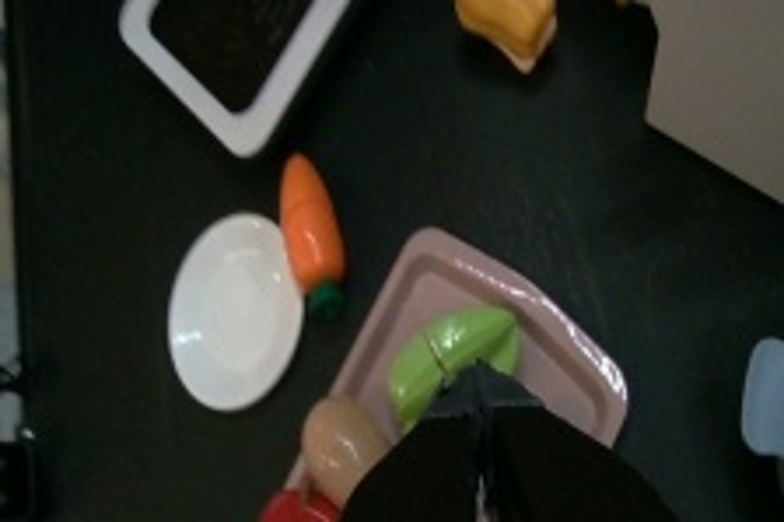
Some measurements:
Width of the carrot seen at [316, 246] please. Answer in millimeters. 30 millimeters
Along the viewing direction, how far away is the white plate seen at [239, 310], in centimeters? 37.3 centimeters
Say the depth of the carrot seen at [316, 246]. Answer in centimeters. 33.7 centimeters
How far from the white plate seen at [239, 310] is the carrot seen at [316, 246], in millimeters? 77 millimeters
